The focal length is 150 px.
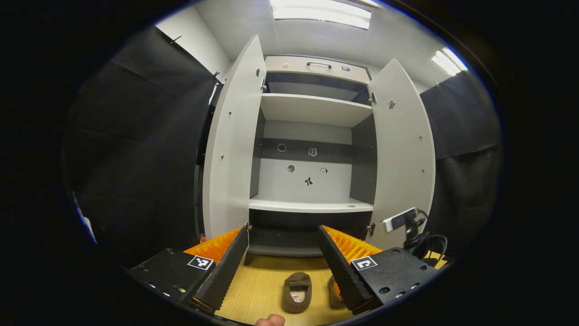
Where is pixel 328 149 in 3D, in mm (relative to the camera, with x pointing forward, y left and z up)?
(761, -223, 95)

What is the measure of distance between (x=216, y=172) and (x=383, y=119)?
577 mm

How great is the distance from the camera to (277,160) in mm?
757

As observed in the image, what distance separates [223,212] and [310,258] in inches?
20.94

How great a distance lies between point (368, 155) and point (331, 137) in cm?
25.7

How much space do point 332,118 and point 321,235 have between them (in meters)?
0.691

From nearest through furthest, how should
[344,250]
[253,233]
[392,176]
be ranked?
[344,250], [392,176], [253,233]

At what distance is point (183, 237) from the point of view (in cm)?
73.2

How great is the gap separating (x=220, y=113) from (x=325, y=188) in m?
0.665

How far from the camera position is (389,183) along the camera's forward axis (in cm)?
40.4

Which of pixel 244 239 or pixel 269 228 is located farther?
pixel 269 228

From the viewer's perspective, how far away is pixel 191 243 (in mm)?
807

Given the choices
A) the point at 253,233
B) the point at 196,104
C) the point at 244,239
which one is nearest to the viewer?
the point at 244,239

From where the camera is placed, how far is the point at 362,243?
0.304 ft

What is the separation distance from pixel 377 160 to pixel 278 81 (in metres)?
0.629

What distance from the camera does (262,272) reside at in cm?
42.2

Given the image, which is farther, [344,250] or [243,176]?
[243,176]

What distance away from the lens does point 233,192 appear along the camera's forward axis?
0.324 meters

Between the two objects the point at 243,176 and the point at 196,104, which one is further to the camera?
the point at 196,104

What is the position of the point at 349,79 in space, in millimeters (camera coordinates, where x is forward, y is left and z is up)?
(535, -298, 464)

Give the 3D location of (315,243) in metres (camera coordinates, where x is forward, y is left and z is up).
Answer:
(0.547, -0.121, -0.394)

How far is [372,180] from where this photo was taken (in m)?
0.529

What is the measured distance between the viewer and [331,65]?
20.96 inches
